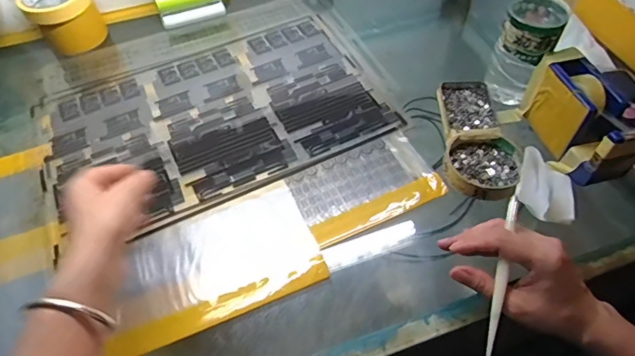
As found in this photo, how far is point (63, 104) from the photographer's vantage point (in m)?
0.60

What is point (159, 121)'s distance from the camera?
570 millimetres

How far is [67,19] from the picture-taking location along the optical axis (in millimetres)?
654

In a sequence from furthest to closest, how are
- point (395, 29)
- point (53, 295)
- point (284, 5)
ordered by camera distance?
point (395, 29)
point (284, 5)
point (53, 295)

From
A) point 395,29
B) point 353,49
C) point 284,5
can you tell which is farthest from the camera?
point 395,29

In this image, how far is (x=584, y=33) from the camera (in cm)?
64.0

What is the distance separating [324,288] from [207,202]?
16.1cm

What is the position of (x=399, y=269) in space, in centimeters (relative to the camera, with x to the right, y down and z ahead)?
(11.6, 13.0, 63.2)

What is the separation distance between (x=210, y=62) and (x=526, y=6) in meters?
0.42

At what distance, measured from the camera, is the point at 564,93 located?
47.7 centimetres

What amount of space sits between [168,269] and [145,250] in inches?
1.41

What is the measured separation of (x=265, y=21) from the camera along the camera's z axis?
2.301ft

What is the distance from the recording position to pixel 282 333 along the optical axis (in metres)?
0.41

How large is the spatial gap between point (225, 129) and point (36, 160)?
234mm

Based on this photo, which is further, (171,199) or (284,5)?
(284,5)

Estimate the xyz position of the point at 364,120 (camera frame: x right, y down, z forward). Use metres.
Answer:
(0.058, -0.071, 0.553)

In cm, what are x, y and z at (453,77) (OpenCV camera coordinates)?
(31.2, -23.2, 102.5)

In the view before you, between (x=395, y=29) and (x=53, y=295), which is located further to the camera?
(x=395, y=29)

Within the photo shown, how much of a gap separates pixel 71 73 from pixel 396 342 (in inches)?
22.58

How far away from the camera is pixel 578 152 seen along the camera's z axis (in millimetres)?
477

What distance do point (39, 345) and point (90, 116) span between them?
37.2 centimetres

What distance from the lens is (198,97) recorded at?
59.7 centimetres

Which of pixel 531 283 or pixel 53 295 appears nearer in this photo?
pixel 53 295
